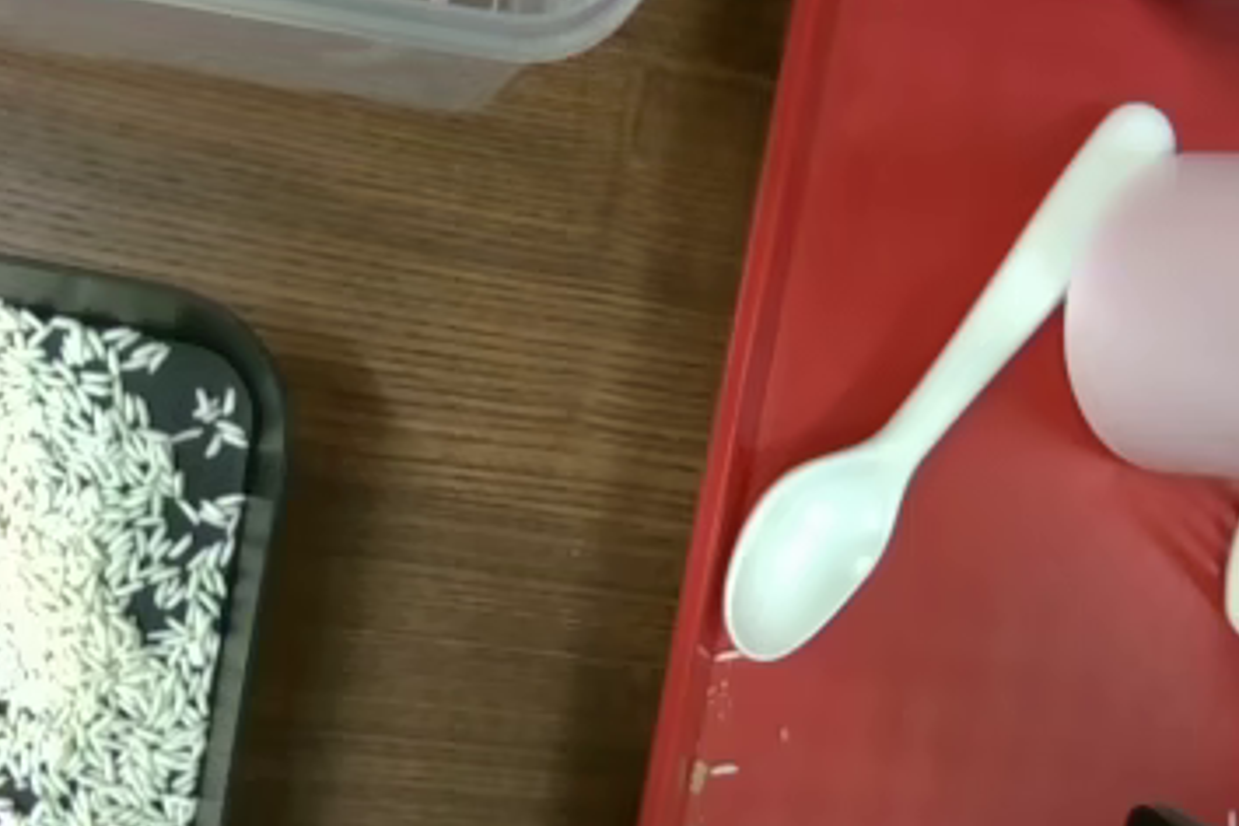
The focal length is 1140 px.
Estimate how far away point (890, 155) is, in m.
0.264
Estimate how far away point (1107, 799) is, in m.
0.290
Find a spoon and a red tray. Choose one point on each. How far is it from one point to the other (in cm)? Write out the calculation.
Spoon: pixel (820, 526), depth ≈ 26.2 cm
Red tray: pixel (897, 785), depth ≈ 27.8 cm
Gap in the image plane ≈ 6.9 cm
Depth gap = 27.8 - 26.2 = 1.6 cm
Total distance = sqrt(gap in the image plane^2 + depth gap^2) = sqrt(6.9^2 + 1.6^2) = 7.1 cm
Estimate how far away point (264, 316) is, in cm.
24.4
